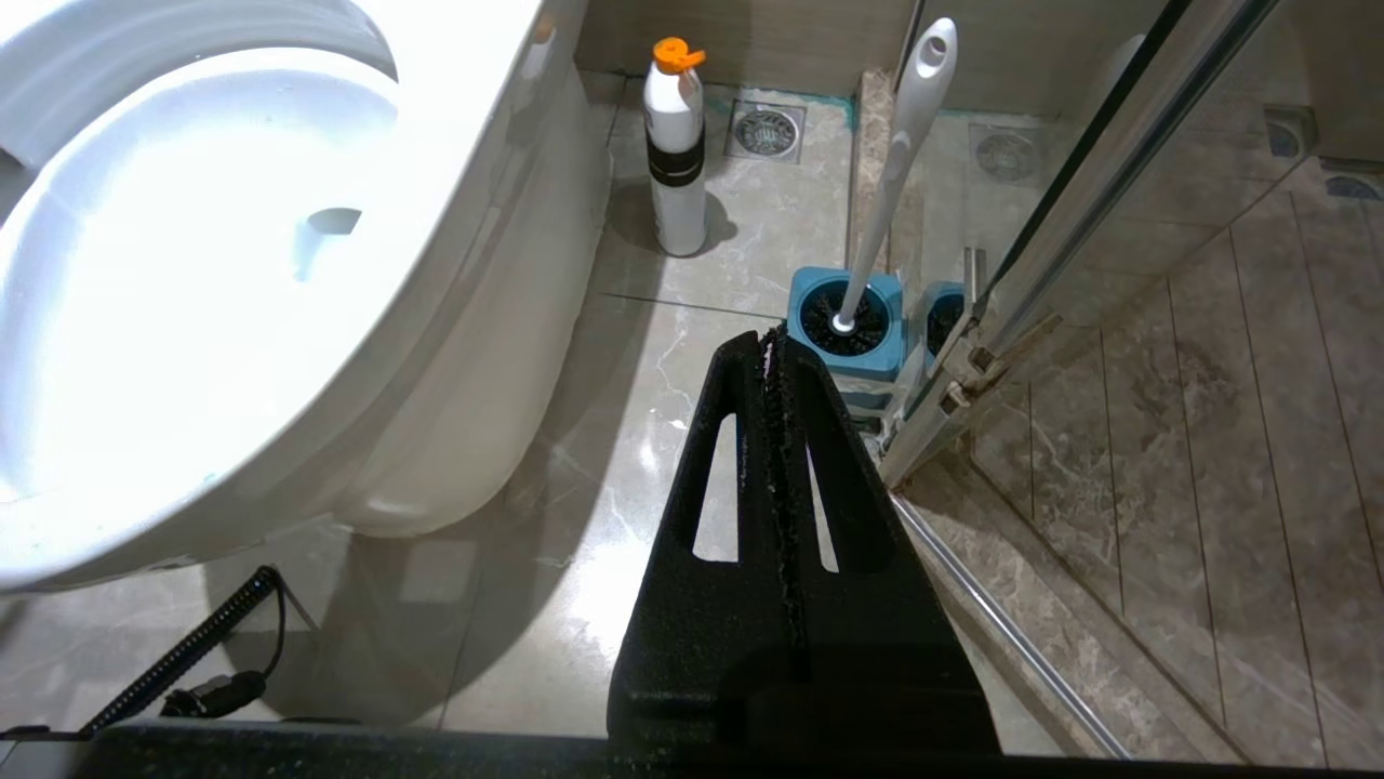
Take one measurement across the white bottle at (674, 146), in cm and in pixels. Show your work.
True size ≈ 5.5 cm
Edges: (648, 147), (704, 146)
Apparent size = √((704 − 648)² + (147 − 146)²) = 56 px
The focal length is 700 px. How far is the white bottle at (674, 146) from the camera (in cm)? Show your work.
Distance = focal length × true size ÷ apparent size = 700 × 5.5 ÷ 56 = 68.8 cm
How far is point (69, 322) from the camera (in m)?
0.46
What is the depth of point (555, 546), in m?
0.70
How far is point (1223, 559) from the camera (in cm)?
66.7
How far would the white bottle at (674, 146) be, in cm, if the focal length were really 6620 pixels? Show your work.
Distance = focal length × true size ÷ apparent size = 6620 × 5.5 ÷ 56 = 650.2 cm
